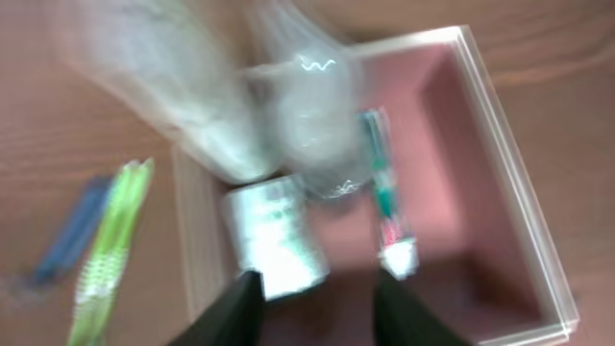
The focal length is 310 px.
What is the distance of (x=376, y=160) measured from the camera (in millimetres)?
270

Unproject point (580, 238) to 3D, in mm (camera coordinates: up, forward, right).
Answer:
(-55, 260, 228)

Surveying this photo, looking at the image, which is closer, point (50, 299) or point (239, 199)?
point (239, 199)

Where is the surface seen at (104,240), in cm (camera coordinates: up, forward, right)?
(-6.1, 28.4, -18.9)

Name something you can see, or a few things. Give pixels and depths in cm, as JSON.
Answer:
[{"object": "toothbrush", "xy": [110, 255], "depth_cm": 28.0}, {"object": "white tube", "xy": [274, 235], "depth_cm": 23.7}, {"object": "razor", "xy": [66, 239], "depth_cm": 28.5}]

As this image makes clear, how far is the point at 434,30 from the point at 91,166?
36.7 cm

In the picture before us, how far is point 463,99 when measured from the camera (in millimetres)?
226

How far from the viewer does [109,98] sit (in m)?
0.317

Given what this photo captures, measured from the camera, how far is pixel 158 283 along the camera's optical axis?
0.893 feet

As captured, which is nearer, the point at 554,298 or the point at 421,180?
the point at 554,298

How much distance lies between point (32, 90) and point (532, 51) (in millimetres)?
512

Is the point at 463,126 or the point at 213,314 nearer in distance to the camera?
the point at 213,314

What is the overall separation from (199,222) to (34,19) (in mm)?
306

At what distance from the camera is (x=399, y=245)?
0.248 meters

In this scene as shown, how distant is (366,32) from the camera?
0.318 metres

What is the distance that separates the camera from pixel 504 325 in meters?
0.184

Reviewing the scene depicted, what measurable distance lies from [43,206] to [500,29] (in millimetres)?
479

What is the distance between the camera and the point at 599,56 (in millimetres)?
297
